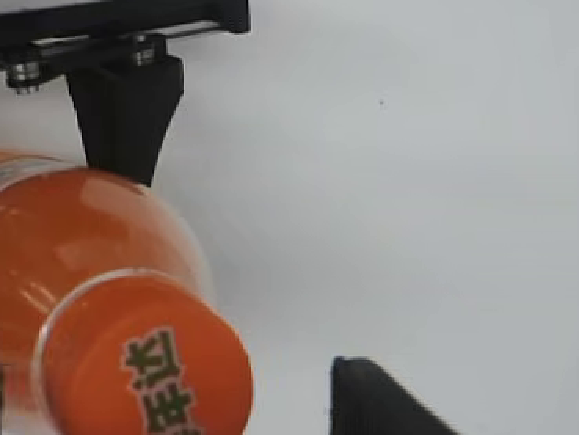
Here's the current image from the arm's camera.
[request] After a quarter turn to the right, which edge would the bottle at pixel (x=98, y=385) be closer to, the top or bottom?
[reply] Top
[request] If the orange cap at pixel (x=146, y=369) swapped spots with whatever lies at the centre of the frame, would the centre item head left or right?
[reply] Left
